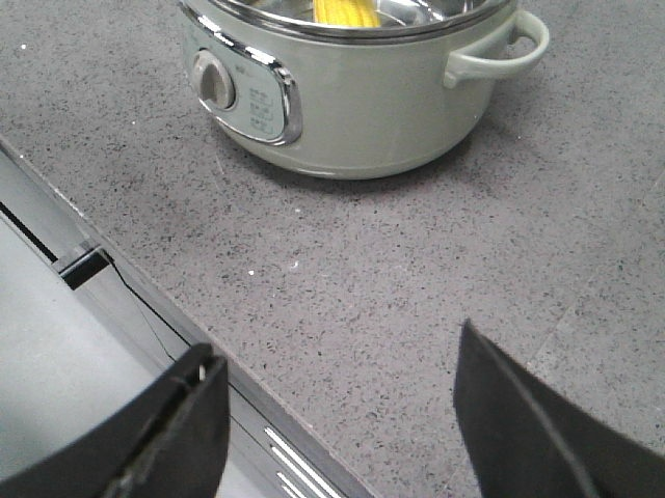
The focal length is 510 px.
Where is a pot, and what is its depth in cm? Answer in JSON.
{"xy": [319, 99], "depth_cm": 31.8}
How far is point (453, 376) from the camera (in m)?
0.32
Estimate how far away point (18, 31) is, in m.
0.50
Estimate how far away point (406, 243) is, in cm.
37.4
